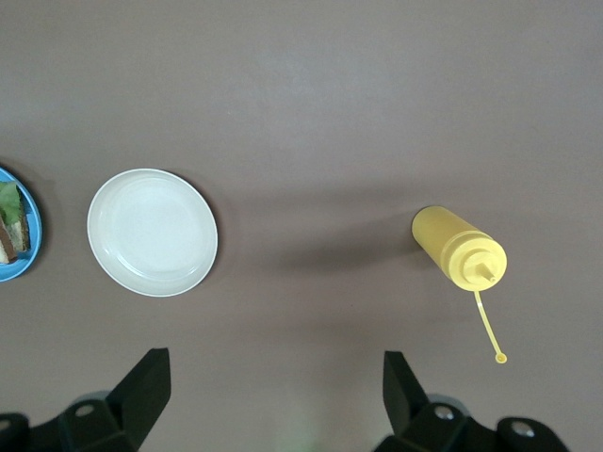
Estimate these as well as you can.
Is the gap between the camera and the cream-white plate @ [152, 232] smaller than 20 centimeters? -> No.
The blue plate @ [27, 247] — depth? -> 56.6 centimeters from the camera.
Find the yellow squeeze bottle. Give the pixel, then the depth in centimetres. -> [456, 247], 38.9 centimeters
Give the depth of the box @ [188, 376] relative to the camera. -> I can't spot any box.
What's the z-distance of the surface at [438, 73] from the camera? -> Close to 49.1 centimeters.
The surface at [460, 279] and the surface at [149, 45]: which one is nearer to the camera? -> The surface at [460, 279].
